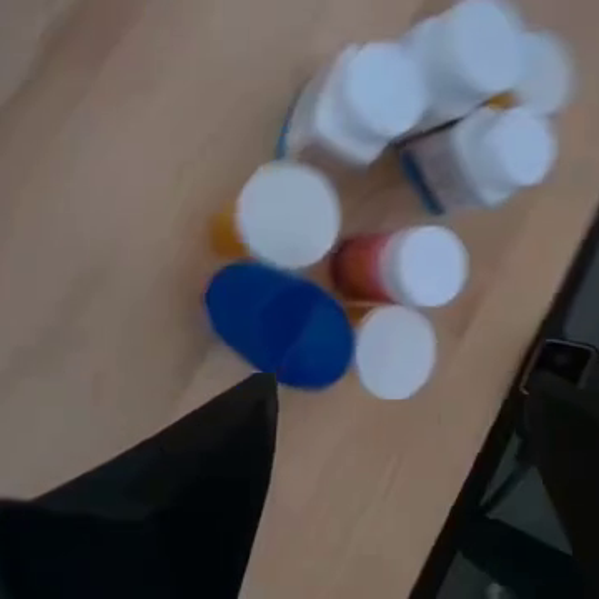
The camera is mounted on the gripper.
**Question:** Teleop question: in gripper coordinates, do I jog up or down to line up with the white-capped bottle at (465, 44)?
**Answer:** up

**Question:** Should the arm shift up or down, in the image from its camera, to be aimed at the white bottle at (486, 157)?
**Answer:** up

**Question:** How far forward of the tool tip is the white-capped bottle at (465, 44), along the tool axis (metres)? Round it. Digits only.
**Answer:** 0.16

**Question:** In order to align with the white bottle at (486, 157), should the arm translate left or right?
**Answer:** right

